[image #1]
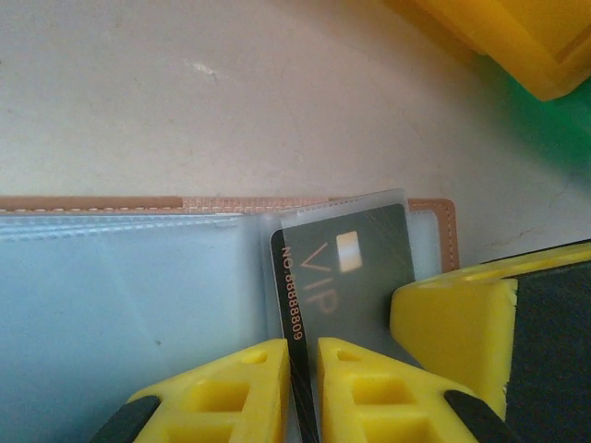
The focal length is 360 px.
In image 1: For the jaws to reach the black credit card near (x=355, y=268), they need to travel 2cm right, 1cm up and 2cm forward.
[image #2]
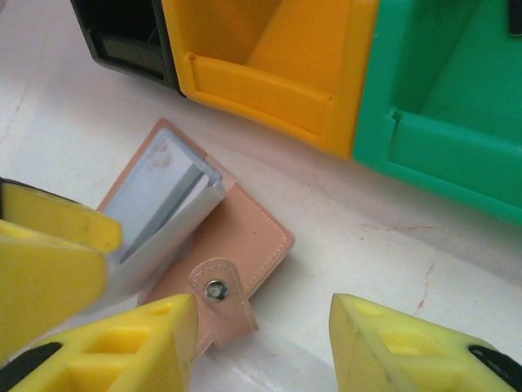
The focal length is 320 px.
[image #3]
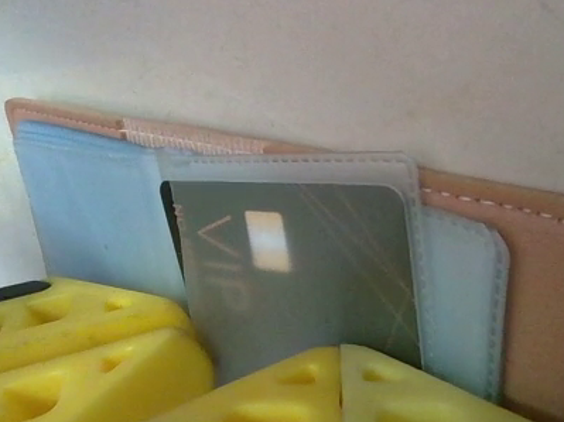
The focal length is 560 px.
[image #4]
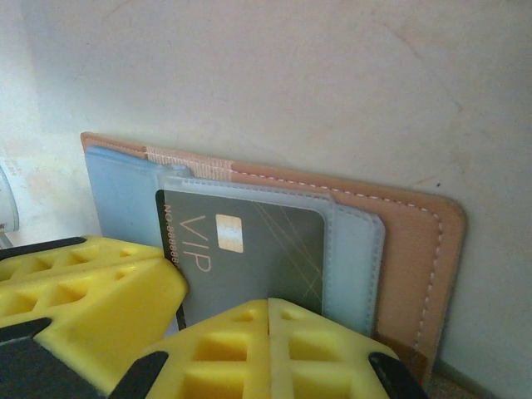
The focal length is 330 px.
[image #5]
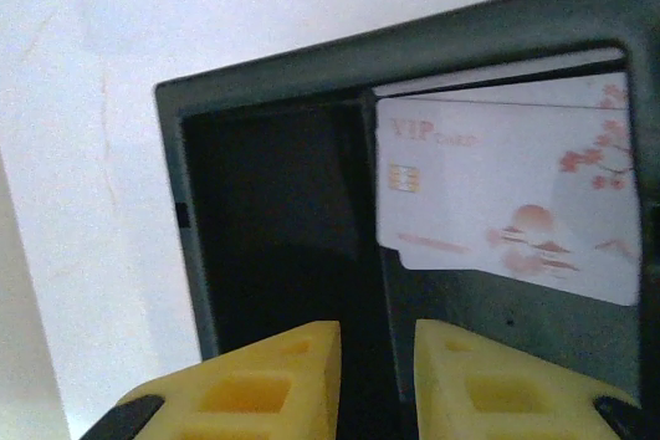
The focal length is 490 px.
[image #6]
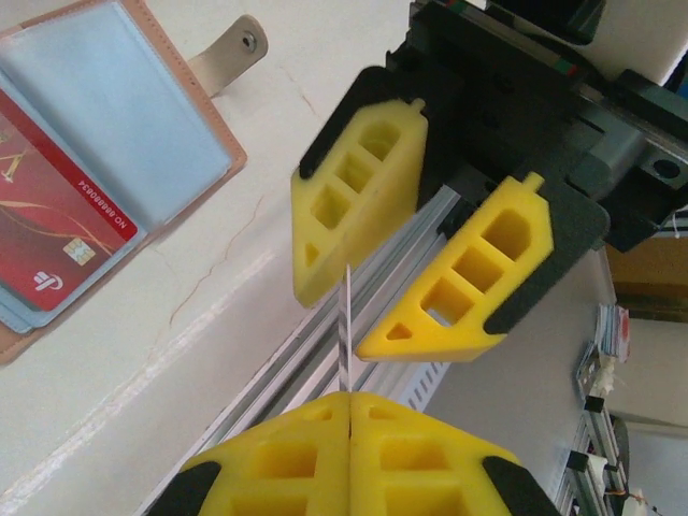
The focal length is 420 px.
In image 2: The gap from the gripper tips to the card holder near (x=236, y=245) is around 8cm.
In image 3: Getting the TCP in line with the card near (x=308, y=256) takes 1cm left and 2cm up.
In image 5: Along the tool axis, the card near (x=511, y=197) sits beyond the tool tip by 6cm.
